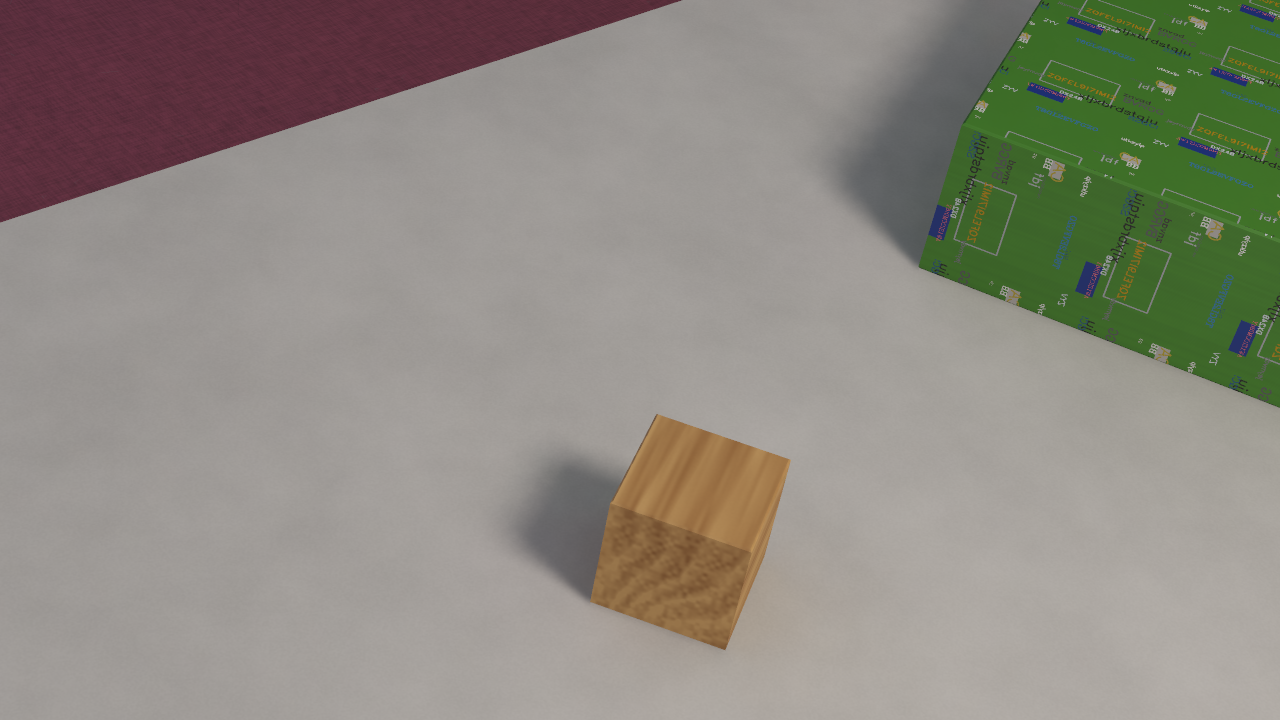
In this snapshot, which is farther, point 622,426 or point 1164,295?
point 1164,295

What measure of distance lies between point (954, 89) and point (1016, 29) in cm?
6.1

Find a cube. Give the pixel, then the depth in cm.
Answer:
(689, 530), 53.5 cm

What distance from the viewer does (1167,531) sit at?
62.1cm

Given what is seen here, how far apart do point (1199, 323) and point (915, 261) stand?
0.317 ft

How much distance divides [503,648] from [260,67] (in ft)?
4.735

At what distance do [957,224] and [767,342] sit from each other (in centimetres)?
8.0

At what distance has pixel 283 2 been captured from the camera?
2.001 meters

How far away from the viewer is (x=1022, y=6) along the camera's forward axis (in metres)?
0.852

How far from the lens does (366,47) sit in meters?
1.964

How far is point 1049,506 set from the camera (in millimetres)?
621

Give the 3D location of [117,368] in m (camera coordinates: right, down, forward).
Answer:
(-0.152, 0.002, 0.604)

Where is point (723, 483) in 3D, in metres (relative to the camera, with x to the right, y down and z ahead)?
(0.022, 0.033, 0.549)

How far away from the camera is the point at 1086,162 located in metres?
0.658

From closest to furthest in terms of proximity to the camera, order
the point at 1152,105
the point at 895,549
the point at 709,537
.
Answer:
the point at 709,537 → the point at 895,549 → the point at 1152,105

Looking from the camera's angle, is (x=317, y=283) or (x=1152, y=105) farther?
(x=1152, y=105)

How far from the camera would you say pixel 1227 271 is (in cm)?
65.4

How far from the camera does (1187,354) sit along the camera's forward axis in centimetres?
67.7
